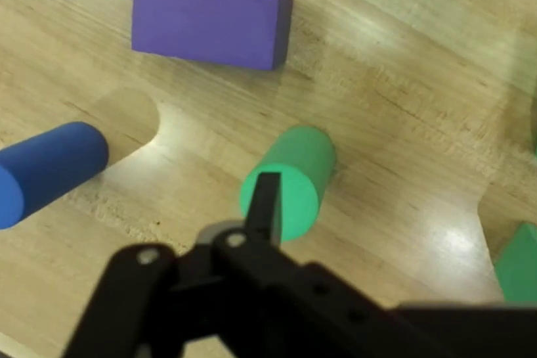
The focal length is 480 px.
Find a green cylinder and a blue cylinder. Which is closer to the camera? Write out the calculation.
Green cylinder: pixel (302, 183), depth ≈ 22.0 cm
Blue cylinder: pixel (35, 170), depth ≈ 25.3 cm
Depths: 22.0 < 25.3
Closer: green cylinder
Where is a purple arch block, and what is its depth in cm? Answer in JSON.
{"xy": [203, 22], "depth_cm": 24.1}
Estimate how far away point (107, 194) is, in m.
0.33
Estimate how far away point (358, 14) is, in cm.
26.8
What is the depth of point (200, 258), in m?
0.11
